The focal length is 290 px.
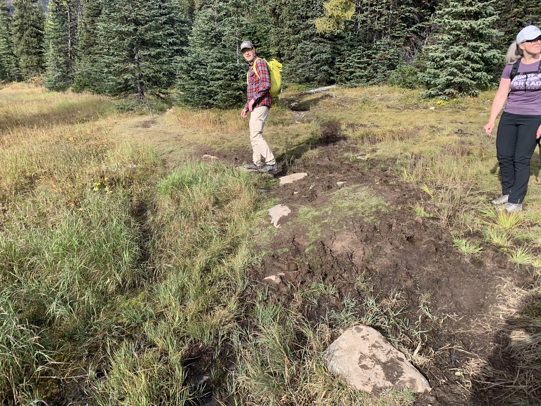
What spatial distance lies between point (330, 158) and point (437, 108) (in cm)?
671

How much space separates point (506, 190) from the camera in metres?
3.79

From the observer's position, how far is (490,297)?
2.66 m

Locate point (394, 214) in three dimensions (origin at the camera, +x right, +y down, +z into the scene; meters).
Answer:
(1.66, 0.16, 3.90)

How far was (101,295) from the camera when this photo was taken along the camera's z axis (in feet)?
9.98

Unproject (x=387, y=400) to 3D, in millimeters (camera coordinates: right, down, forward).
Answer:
(785, 1325, 1944)

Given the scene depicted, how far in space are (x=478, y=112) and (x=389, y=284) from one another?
894cm

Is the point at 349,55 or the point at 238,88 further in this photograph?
the point at 349,55

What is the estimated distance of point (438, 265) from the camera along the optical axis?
10.1ft

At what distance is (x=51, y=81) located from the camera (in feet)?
79.8

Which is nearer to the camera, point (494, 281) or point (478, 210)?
point (494, 281)

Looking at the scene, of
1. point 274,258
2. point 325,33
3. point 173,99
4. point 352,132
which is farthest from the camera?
point 325,33

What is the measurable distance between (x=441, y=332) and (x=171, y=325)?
238cm

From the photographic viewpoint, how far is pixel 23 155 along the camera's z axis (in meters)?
5.95

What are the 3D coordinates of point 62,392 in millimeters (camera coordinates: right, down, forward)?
(-1576, 1431, 2191)

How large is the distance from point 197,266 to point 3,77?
1919 inches

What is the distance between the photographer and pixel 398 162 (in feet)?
18.3

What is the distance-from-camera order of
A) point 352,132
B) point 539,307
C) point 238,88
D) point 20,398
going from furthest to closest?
point 238,88
point 352,132
point 539,307
point 20,398

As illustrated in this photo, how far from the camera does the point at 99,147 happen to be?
708 cm

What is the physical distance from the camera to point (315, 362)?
2234 mm

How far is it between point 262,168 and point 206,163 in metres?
1.29

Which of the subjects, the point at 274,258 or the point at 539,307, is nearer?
the point at 539,307

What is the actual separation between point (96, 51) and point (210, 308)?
923 inches
